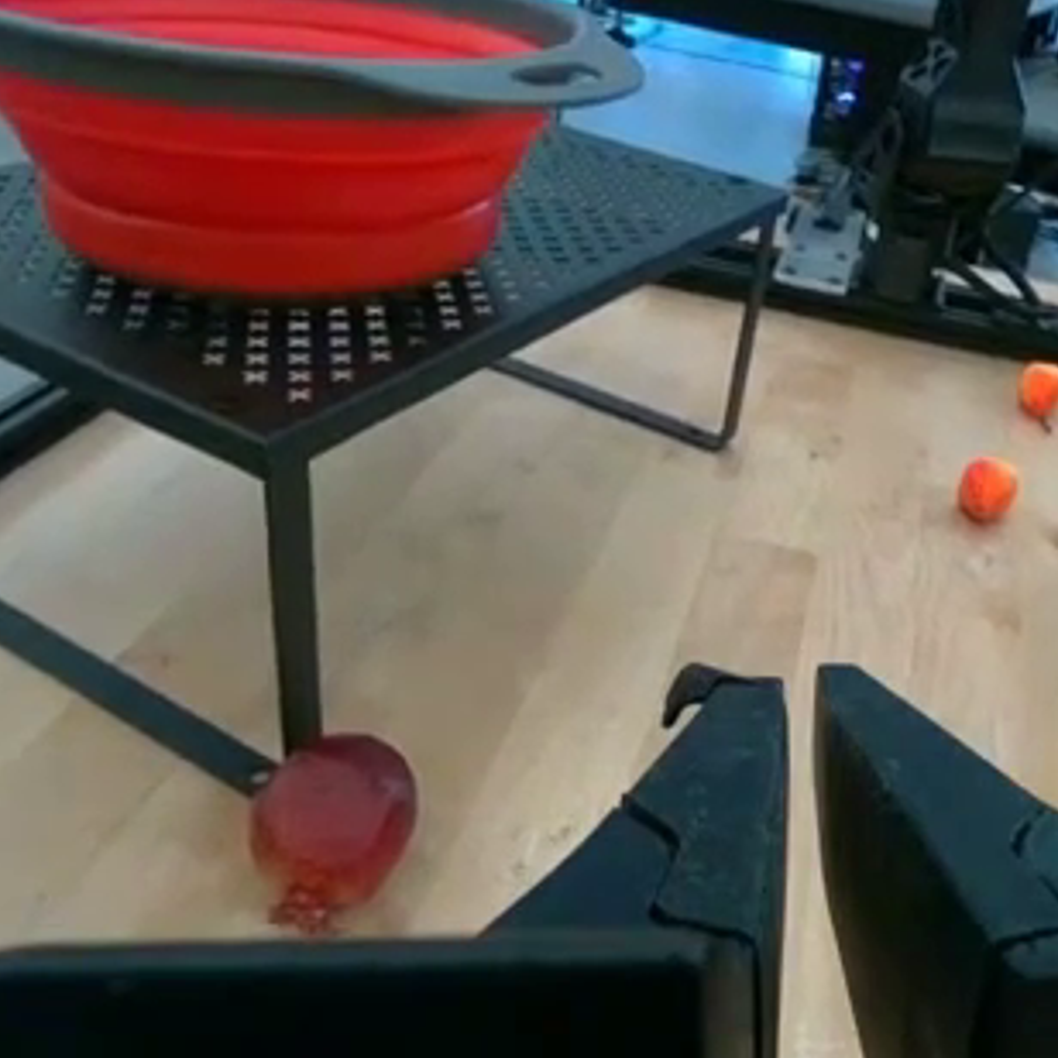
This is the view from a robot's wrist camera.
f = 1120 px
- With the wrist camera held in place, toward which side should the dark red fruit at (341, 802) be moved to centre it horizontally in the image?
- Right
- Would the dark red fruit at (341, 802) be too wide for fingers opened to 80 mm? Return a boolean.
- False
